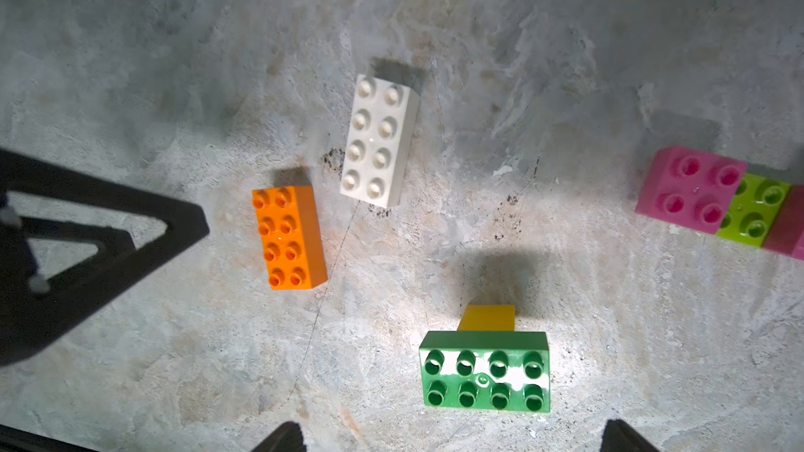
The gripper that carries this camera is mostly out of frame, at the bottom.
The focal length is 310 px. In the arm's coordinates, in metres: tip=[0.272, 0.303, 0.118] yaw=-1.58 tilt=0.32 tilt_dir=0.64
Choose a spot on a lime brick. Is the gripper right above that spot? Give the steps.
Lime brick: pixel (759, 195)
Spot straight below the gripper: (472, 350)
Error right in the picture ≈ 0.134 m
Error up in the picture ≈ 0.069 m
Picture right, in the arm's axes = (cos(yaw), sin(yaw)) = (cos(-1.58), sin(-1.58)) = (-0.009, -1.000)
Picture up, in the arm's axes = (-sin(yaw), cos(yaw)) = (1.000, -0.009)
Move = error right × picture right + error up × picture up = 0.134 × (-0.009, -1.000) + 0.069 × (1.000, -0.009) = (0.068, -0.135) m
Target = tip + move = (0.272, 0.303) + (0.068, -0.135) = (0.340, 0.168) m
Distance to move = √(0.068² + (-0.135)²) = 0.151 m
Lined up (within 0.02 m)? 0.151 ≥ 0.02, so no
